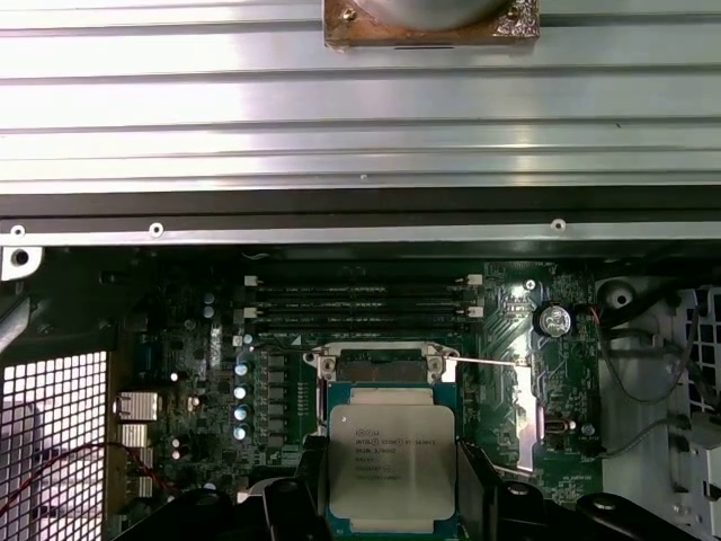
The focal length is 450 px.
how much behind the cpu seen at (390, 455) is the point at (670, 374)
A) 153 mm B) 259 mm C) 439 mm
A)
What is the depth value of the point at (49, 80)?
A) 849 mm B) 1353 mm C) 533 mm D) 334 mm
D)
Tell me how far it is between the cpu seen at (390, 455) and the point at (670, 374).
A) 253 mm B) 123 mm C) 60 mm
A)
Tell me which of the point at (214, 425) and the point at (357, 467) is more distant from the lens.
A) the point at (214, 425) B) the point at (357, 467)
A)
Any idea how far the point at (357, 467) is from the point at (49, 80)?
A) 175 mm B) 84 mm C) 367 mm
C)
